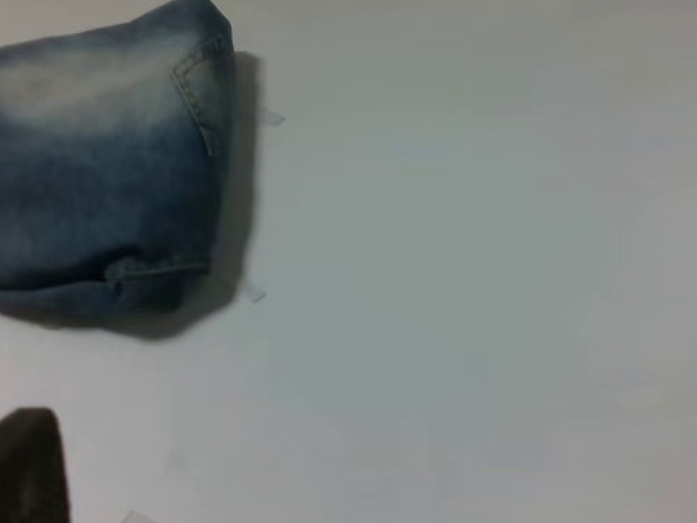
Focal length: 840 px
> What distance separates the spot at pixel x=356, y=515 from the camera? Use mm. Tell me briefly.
Depth: 389 millimeters.
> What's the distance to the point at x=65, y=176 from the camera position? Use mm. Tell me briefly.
About 482 millimeters from the camera.
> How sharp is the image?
Slightly soft and grainy
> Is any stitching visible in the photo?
Yes, it is.
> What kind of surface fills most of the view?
It is a plain, pale white or light grey flat surface with a few small bits of tape on it.
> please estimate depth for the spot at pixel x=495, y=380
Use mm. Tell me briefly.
About 431 millimeters.
